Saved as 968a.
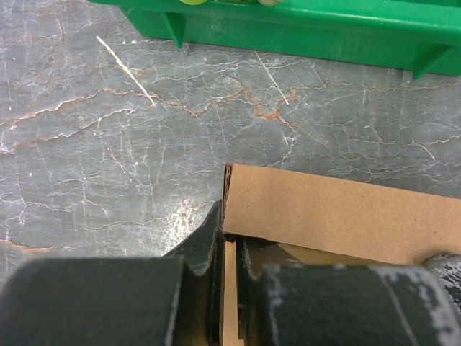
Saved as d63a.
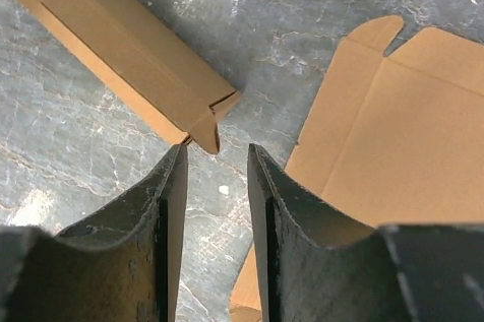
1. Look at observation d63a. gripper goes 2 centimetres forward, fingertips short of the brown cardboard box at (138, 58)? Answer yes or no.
yes
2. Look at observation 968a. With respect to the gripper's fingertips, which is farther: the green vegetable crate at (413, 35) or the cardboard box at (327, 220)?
the green vegetable crate
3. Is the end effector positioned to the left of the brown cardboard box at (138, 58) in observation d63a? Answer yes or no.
no
